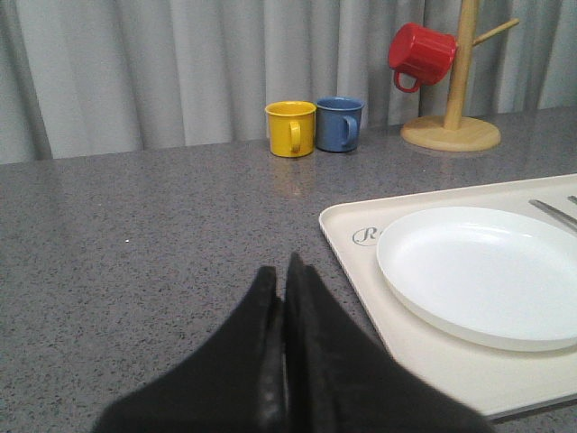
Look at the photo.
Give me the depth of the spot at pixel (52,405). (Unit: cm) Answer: 28.2cm
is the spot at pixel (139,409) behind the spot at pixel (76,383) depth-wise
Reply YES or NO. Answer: NO
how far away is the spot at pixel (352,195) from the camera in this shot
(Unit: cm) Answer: 53.9cm
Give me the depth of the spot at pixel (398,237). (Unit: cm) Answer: 42.3cm
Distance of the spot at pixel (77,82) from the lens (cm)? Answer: 64.0cm
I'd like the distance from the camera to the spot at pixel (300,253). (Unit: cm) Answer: 42.7cm
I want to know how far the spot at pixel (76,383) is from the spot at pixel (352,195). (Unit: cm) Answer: 35.0cm
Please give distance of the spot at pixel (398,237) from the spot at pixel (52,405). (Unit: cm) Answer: 30.5cm
